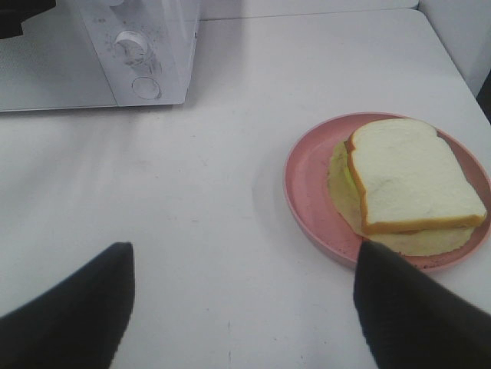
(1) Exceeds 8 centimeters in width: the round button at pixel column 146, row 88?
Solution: no
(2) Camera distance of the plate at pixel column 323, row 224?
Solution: About 40 centimeters.
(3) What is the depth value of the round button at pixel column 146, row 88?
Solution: Roughly 50 centimeters from the viewpoint.
